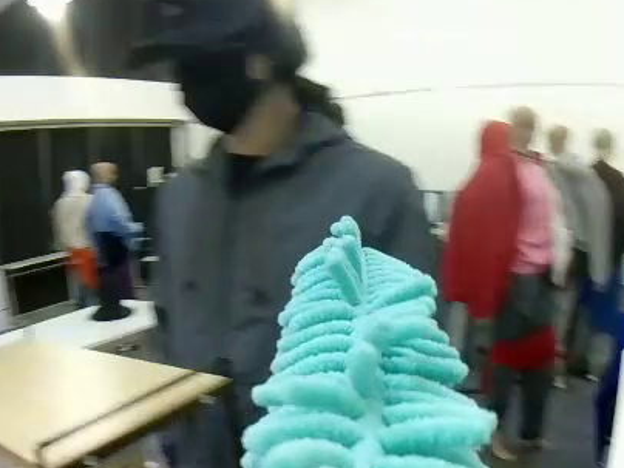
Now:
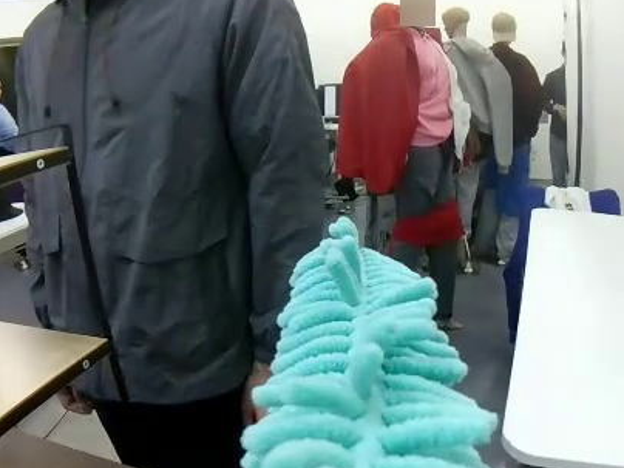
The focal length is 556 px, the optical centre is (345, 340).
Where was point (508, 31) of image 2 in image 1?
[607, 147]
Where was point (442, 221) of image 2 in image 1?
[538, 344]
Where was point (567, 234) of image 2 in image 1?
out of view
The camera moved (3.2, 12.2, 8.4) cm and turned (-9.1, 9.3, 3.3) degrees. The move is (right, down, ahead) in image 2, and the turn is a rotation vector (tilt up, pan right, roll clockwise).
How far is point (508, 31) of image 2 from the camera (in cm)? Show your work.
In image 1: (607, 147)
Lens distortion: too large to triangulate
Estimated depth ≈ 275.8 cm
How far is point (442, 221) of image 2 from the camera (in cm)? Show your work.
In image 1: (538, 344)
Lens distortion: too large to triangulate
Estimated depth ≈ 225.8 cm
